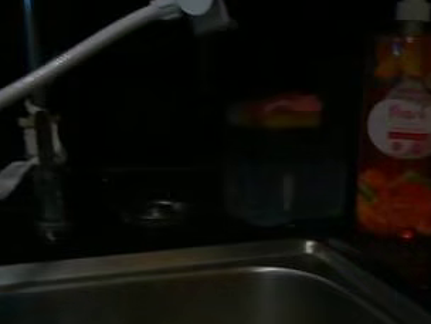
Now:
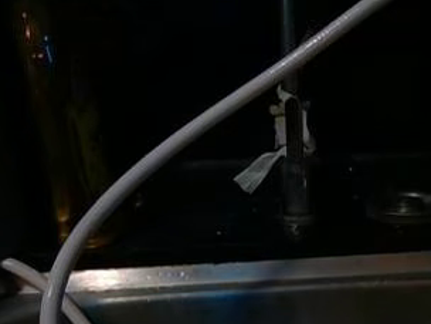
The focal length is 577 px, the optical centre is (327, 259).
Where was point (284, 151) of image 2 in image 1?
[36, 160]
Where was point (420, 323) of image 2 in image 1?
[174, 311]
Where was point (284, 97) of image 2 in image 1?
[33, 110]
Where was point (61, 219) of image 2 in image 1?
out of view
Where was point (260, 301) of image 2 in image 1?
[17, 302]
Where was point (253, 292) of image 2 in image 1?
[9, 293]
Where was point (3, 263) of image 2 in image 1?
out of view
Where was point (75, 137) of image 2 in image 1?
out of view
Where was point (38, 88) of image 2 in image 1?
out of view
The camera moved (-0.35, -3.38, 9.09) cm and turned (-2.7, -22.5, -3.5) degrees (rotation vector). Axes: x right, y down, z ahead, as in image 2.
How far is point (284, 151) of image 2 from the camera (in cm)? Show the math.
In image 1: (36, 160)
Lens distortion: small
Corrected for the turn = (36, 160) rotated by (2.7, 22.5, 3.5) degrees = (289, 134)
Parallax in y = 134 - 151 = -17 px
Pixels from centre = 134 - 259 = -125 px
Depth = (focal length × move down - pixels from centre × move ahead) / parallax = (577 × (-3.38) - (-125) × 9.09) / (-17) = (-1950.26 - (-1136.25)) / (-17) = -814.01 / (-17) = 47.9 cm
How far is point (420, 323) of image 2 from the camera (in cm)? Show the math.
In image 1: (174, 311)
Lens distortion: small
Corrected for the turn = (174, 311) rotated by (2.7, 22.5, 3.5) degrees = (403, 280)
Parallax in y = 280 - 323 = -43 px
Pixels from centre = 280 - 259 = 21 px
Depth = (focal length × move down - pixels from centre × move ahead) / parallax = (577 × (-3.38) - 21 × 9.09) / (-43) = (-1950.26 - 190.89) / (-43) = -2141.15 / (-43) = 49.8 cm
